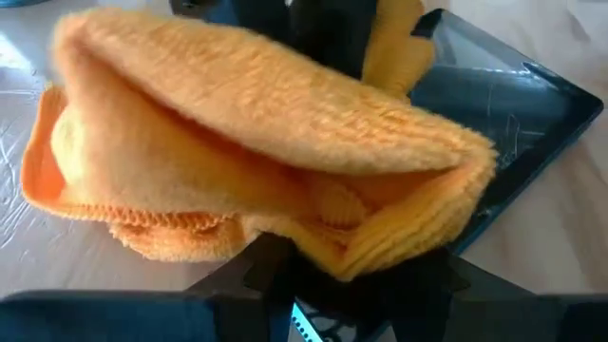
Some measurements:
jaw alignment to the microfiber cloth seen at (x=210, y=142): 3.6 cm left, 3.5 cm up
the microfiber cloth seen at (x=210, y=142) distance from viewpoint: 8.3 cm
